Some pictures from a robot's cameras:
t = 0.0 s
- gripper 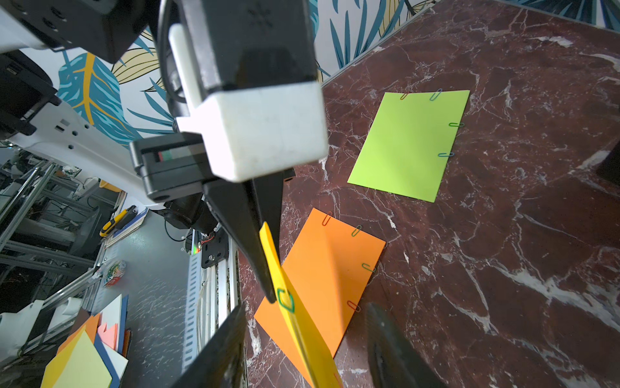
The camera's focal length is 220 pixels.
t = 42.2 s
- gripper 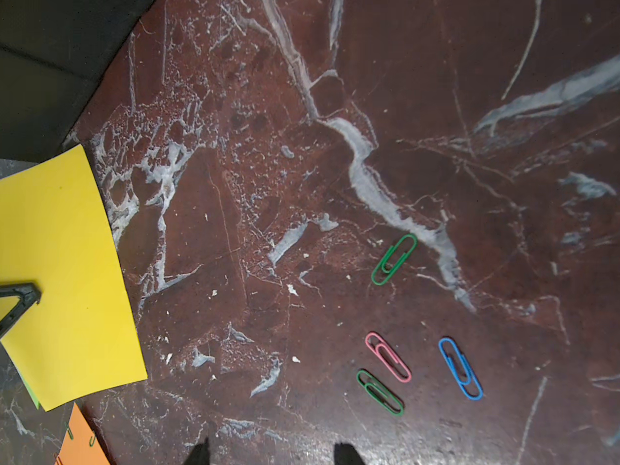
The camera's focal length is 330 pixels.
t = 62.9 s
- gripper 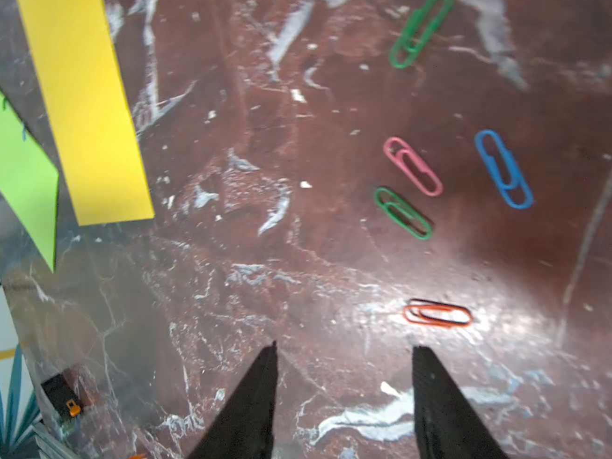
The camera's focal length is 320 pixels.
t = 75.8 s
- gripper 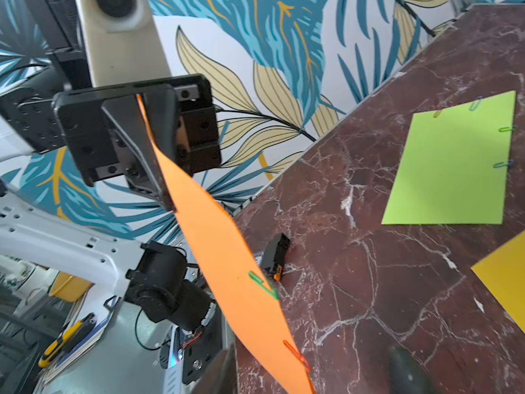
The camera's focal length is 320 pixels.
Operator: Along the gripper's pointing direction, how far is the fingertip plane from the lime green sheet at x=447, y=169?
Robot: 0.334 m
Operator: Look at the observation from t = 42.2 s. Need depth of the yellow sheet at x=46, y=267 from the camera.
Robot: 0.332 m
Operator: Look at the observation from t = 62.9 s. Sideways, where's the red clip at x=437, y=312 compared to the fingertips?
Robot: right by 0.039 m
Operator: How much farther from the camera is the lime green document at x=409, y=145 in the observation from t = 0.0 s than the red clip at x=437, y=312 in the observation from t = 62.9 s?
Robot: 0.257 m
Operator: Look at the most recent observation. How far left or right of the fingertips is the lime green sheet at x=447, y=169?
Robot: right by 0.186 m
